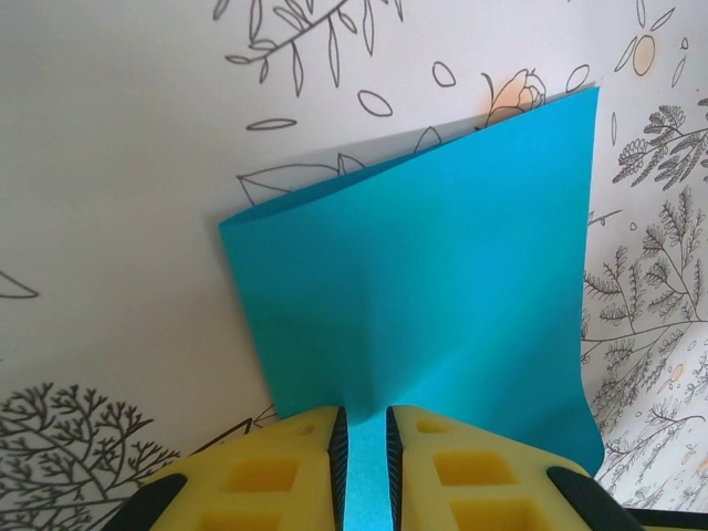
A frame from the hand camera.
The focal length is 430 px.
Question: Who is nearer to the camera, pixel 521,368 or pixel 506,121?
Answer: pixel 506,121

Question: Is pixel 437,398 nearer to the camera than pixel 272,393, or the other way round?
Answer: pixel 272,393

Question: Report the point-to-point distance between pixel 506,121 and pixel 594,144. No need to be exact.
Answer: 35 millimetres

